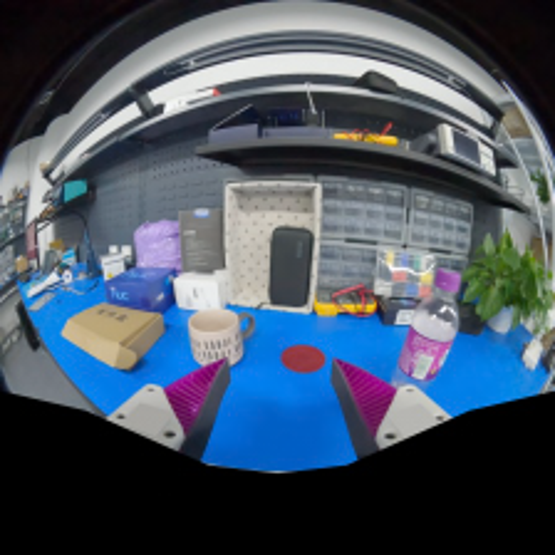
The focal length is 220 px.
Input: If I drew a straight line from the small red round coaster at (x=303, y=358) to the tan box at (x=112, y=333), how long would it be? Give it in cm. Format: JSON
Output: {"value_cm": 39.1}
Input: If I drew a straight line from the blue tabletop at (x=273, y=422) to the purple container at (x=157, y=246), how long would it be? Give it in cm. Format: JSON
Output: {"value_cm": 62.4}
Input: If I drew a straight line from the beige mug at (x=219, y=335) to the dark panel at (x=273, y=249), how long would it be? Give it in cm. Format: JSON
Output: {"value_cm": 28.6}
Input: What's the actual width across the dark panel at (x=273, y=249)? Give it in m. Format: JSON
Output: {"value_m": 0.103}
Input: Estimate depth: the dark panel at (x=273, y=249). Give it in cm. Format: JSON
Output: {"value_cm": 55.4}
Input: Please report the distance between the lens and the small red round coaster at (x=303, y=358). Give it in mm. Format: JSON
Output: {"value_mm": 407}
